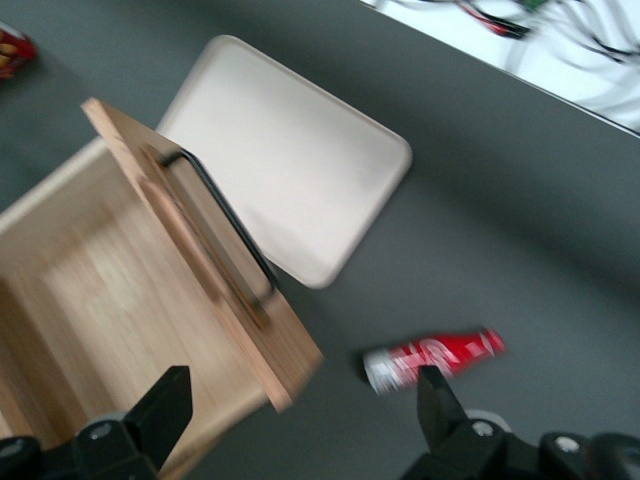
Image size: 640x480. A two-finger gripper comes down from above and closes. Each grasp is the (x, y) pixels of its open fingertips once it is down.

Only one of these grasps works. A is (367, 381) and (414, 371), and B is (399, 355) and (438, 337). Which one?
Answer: A

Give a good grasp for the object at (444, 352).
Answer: [[408, 326], [429, 368]]

